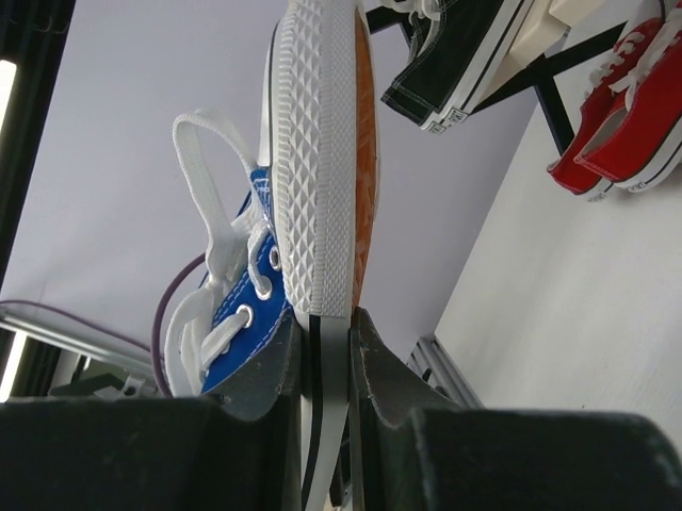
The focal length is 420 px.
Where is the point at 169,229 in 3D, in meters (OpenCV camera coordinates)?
(-0.362, -0.063, 0.881)

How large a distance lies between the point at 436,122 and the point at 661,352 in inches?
12.02

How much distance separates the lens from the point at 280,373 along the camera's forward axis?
0.285 ft

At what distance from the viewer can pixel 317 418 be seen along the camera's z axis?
0.121 meters

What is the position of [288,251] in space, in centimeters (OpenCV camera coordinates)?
(-1.4, -0.2, 11.5)

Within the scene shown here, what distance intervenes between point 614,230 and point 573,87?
0.345 m

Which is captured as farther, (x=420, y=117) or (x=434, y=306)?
(x=434, y=306)

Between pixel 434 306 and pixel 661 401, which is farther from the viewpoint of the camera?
pixel 434 306

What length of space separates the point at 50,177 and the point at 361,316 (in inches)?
37.85

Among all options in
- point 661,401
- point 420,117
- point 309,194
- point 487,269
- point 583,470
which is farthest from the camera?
point 487,269

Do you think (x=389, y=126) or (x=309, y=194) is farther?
(x=389, y=126)

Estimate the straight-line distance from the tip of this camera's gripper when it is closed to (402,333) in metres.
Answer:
0.851

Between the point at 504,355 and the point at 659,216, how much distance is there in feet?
0.917

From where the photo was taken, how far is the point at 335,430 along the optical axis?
0.123m

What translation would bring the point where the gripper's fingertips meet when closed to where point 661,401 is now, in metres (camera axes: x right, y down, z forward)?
(0.283, 0.104, 0.210)

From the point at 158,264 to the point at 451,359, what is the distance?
0.638 meters

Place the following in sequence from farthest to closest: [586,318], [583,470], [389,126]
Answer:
[389,126] > [586,318] > [583,470]

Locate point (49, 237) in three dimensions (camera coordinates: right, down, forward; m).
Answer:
(-0.621, -0.045, 0.880)

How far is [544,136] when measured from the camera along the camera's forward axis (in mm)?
744

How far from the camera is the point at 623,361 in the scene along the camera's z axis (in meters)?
0.411

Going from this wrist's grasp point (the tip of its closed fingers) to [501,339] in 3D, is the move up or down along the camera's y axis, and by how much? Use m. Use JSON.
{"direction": "down", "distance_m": 0.104}

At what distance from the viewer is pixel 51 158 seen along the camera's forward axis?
0.843 metres

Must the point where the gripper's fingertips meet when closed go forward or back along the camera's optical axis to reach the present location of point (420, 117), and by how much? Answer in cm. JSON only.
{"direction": "forward", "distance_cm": 29.6}

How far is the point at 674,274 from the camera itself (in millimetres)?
392

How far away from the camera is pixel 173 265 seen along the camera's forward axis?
35.38 inches

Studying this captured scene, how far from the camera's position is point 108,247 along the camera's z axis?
88.7 centimetres

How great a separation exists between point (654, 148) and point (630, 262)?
0.124m
